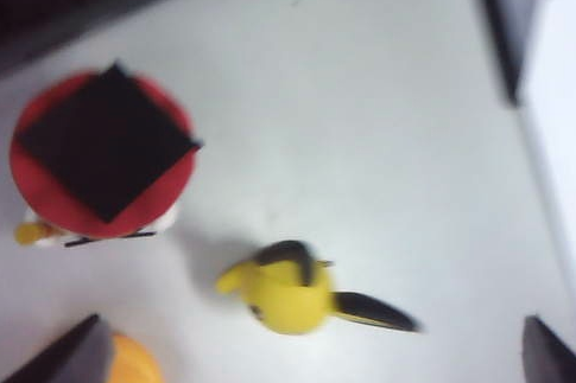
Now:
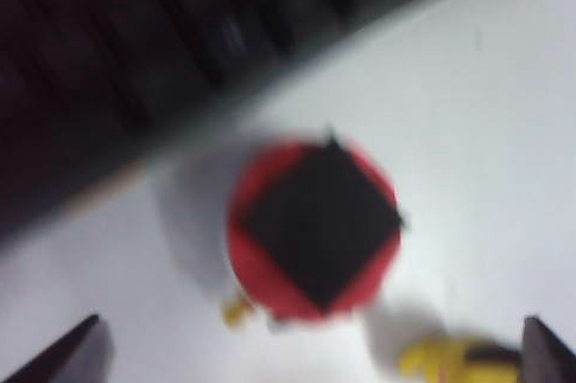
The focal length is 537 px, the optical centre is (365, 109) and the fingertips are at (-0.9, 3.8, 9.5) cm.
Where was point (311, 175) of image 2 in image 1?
[92, 98]
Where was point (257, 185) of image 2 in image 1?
[38, 109]
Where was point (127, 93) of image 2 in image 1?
out of view
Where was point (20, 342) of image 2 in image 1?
out of view
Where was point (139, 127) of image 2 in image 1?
out of view
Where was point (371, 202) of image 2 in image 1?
[159, 124]
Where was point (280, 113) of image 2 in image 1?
[87, 58]
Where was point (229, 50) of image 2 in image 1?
out of view
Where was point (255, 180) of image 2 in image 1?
[38, 106]
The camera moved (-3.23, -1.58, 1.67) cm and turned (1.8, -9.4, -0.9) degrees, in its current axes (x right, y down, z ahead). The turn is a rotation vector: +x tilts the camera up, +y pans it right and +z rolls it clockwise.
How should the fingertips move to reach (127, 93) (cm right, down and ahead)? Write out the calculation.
In image 1: out of view, so can't triangulate
Estimated depth ≈ 14.6 cm
Right of the camera = (x - centre x) * depth / focal length = (127 - 365) * 14.6 / 537 = -6.5 cm
Down from the camera = (y - centre y) * depth / focal length = (93 - 109) * 14.6 / 537 = -0.4 cm
From the fingertips = (right, down, depth) - fingertips = (-6.5, -0.4, 14.6) - (-0.9, 3.8, 9.5) = (-5.6, -4.2, 5.1) cm
Between the fingers? no
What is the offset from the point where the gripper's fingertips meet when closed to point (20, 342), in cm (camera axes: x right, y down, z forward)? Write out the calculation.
In image 1: out of view, so can't triangulate
Estimated depth ≈ 16.0 cm
Right of the camera = (x - centre x) * depth / focal length = (20 - 365) * 16.0 / 537 = -10.3 cm
Down from the camera = (y - centre y) * depth / focal length = (342 - 109) * 16.0 / 537 = 6.9 cm
From the fingertips = (right, down, depth) - fingertips = (-10.3, 6.9, 16.0) - (-0.9, 3.8, 9.5) = (-9.4, 3.1, 6.5) cm
Between the fingers? no
